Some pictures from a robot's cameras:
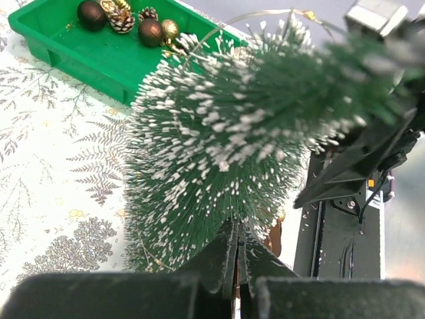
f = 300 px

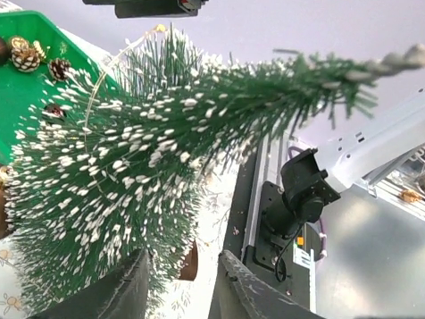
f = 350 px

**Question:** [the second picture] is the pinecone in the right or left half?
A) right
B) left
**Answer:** B

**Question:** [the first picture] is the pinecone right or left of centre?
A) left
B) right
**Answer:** A

